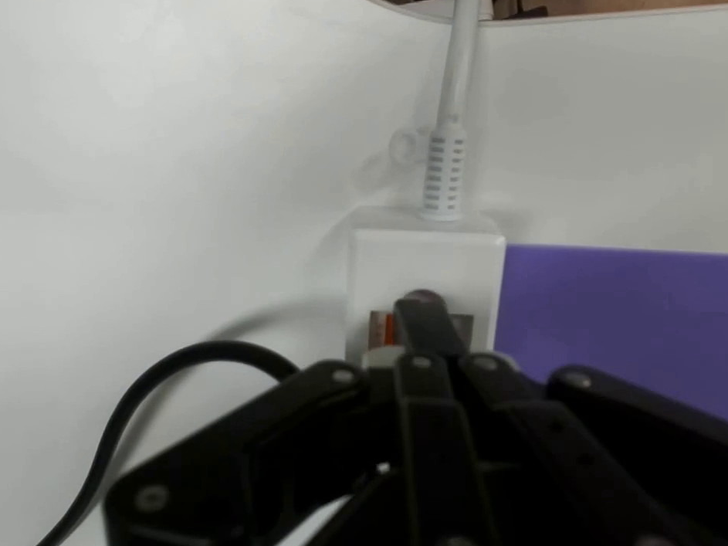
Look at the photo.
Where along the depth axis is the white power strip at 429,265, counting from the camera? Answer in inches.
7.0in

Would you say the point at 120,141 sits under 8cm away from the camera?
nope

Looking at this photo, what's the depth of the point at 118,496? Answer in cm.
8.2cm

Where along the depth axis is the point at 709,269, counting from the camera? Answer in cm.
21.6cm

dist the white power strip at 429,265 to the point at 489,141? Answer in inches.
2.2in

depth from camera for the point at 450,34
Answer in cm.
19.4cm

